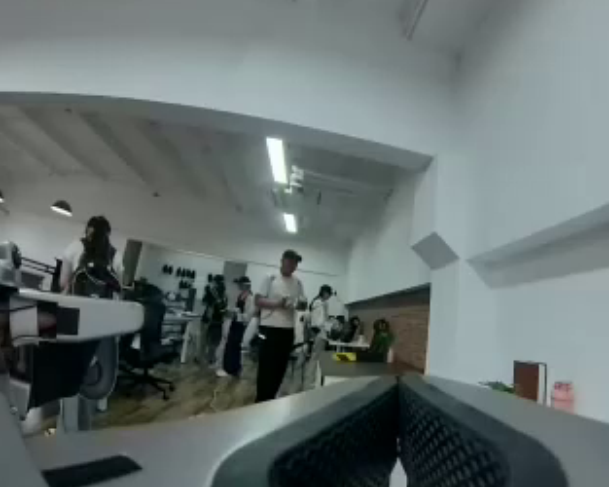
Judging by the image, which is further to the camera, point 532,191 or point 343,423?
point 532,191

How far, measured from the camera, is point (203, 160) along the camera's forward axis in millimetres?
5298

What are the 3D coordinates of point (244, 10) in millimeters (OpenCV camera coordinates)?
(-551, -1683, 1907)

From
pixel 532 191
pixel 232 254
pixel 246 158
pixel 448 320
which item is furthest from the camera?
pixel 232 254

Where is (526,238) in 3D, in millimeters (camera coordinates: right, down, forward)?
(846, -12, 922)

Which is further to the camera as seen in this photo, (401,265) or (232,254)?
(232,254)

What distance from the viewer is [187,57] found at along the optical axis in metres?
1.817

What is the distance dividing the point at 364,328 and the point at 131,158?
559.4 centimetres

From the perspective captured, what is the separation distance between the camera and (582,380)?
2.135 feet

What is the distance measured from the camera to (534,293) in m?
0.986

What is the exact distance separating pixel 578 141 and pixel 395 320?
2.661m

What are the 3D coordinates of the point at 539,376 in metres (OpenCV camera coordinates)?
(0.849, 0.535, 0.824)

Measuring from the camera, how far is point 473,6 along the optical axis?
1.391 meters

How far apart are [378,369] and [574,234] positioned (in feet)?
5.827

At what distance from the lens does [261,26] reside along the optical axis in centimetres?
186.9

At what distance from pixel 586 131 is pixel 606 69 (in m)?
0.229

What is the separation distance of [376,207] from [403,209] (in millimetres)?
1605

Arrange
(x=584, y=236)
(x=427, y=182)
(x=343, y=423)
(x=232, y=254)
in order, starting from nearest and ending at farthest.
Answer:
1. (x=343, y=423)
2. (x=584, y=236)
3. (x=427, y=182)
4. (x=232, y=254)

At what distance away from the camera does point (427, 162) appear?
1.713 meters

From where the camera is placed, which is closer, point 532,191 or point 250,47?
point 532,191

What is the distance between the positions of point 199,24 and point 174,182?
513.2cm

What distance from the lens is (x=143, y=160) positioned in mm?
5882

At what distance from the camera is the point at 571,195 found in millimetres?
681
